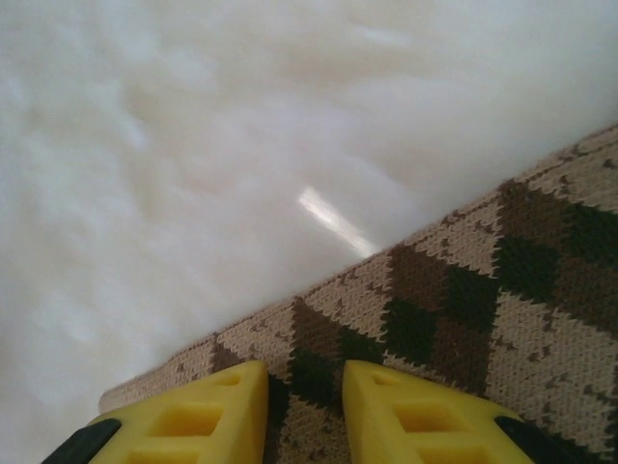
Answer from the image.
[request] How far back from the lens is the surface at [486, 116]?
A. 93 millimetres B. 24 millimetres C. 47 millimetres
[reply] A.
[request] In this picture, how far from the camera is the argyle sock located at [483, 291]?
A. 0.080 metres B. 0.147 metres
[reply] A.
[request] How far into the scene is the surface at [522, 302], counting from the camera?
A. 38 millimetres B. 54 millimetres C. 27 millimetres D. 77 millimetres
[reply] D.
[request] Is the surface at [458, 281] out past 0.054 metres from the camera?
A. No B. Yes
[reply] B.
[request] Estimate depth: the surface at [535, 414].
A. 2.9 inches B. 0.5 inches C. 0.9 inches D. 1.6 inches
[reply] A.
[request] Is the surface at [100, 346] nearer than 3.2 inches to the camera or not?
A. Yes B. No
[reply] B.
